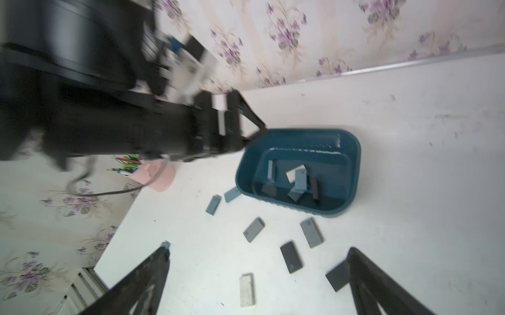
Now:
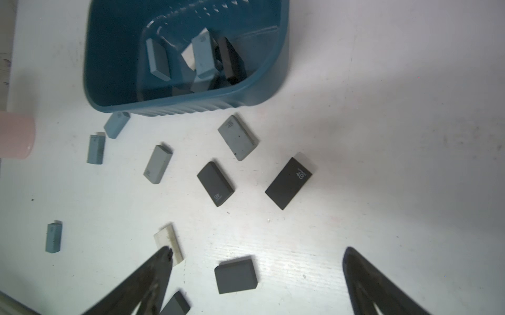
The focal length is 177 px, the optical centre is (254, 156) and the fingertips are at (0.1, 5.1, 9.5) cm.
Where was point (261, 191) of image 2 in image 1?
[322, 274]
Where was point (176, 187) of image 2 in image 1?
[262, 249]
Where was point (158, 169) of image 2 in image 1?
[254, 233]
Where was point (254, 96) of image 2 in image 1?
[327, 215]
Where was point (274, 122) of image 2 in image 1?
[336, 232]
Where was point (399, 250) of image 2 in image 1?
out of view
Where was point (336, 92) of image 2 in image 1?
[378, 228]
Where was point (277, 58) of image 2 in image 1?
[348, 206]
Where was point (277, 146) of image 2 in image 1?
[336, 247]
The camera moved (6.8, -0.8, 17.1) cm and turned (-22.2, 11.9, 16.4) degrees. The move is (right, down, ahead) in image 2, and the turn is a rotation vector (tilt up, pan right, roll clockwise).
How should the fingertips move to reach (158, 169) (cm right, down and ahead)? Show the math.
Same point in image 1: (254, 233)
Lens distortion: small
Without the rotation = (254, 233) rotated by (22.2, -11.9, -16.4) degrees = (229, 163)
Parallax in x = 229 - 158 = 71 px
Pixels from centre = 229 - 254 = -25 px
Depth = (focal length · move right - pixels from centre · move ahead) / parallax = (177 · 6.8 - (-25) · 17.1) / 71 = (1203.6 - (-427.5)) / 71 = 1631.1 / 71 = 23.0 cm
Right of the camera ≈ -12.4 cm
Down from the camera ≈ 1.5 cm
From the fingertips = (right, down, depth) - fingertips = (-12.4, 1.5, 23.0) - (0.1, 5.1, 9.5) = (-12.5, -3.6, 13.5) cm
Between the fingers? no
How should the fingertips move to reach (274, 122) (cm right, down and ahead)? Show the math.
Same point in image 1: (336, 232)
Lens distortion: small, but non-square pixels can throw off triangulation
Estimated depth ≈ 19.3 cm
Right of the camera ≈ 2.2 cm
Down from the camera ≈ -3.5 cm
From the fingertips = (right, down, depth) - fingertips = (2.2, -3.5, 19.3) - (0.1, 5.1, 9.5) = (2.1, -8.6, 9.8) cm
Between the fingers? no
